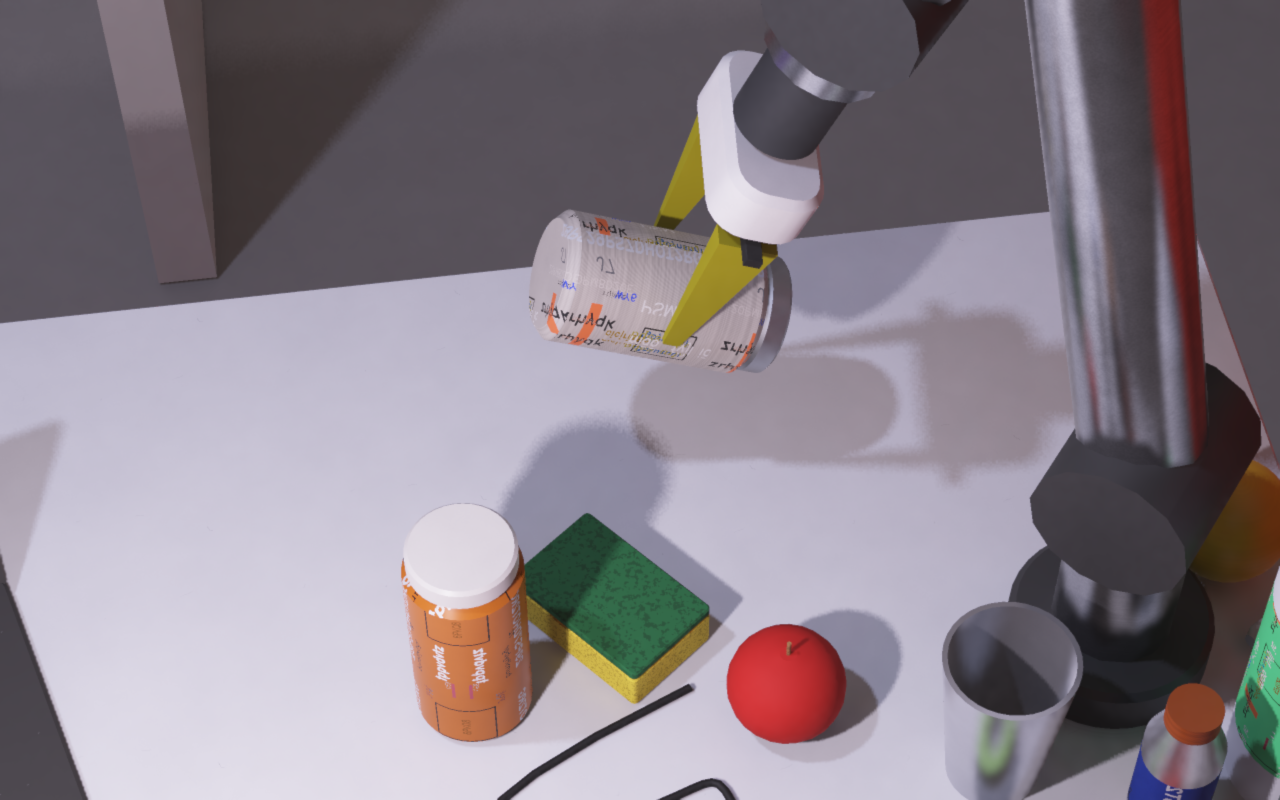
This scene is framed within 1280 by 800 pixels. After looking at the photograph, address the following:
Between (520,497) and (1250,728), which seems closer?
(1250,728)

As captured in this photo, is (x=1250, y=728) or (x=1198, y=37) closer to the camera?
(x=1250, y=728)

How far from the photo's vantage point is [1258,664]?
4.664 feet

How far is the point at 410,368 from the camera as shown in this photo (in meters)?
1.683

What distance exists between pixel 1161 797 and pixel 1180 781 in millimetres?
22

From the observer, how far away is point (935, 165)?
273.3 cm

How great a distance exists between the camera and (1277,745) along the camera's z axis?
4.706 ft

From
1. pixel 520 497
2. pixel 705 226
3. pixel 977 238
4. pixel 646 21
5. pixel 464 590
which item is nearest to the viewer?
pixel 464 590

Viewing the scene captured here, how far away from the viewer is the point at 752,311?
1.529 metres

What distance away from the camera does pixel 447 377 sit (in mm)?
1678

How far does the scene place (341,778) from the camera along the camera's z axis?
1501 millimetres

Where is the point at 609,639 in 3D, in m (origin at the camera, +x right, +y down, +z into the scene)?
(-0.017, 0.135, 1.518)

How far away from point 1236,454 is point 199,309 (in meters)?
0.675

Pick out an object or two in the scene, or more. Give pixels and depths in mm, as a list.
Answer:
- bottle (1182, 748): 1402 mm
- cup (1007, 680): 1484 mm

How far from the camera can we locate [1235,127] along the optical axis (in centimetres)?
276.5

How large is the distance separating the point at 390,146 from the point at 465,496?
1183 mm

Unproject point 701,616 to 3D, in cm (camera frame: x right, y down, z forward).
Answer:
(3.5, 12.3, 152.9)

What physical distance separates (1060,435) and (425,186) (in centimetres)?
119.3
